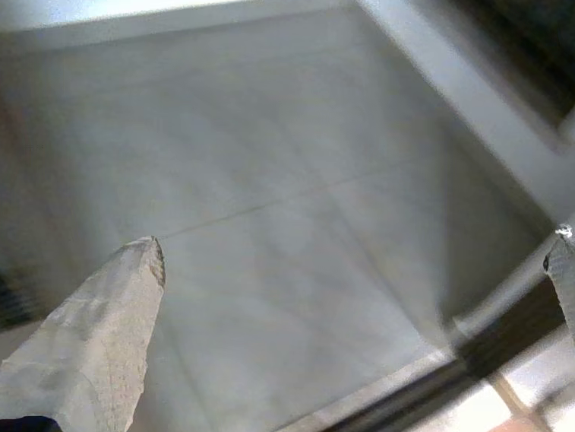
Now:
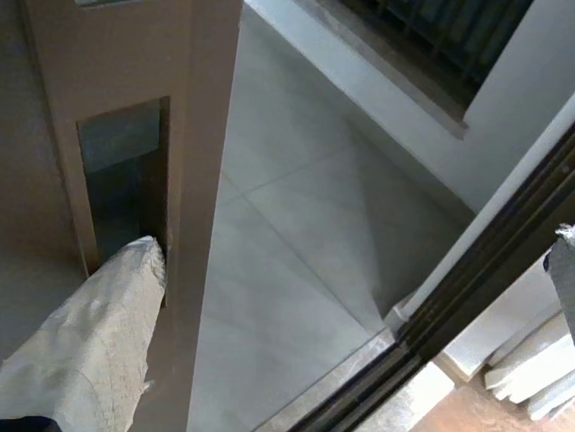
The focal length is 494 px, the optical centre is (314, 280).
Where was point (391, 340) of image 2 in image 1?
[448, 353]
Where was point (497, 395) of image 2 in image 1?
out of view
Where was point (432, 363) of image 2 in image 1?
[490, 385]
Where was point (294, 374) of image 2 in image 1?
[345, 372]
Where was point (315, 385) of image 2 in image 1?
[364, 387]
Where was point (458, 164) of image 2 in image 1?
[553, 183]
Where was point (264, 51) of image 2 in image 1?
[368, 46]
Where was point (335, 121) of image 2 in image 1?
[429, 123]
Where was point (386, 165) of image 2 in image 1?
[475, 174]
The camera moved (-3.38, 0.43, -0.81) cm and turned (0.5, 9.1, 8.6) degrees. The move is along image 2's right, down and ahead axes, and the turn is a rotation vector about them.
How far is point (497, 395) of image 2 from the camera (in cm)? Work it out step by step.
Same point in image 1: out of view, so can't triangulate
Depth ~ 128.2 cm
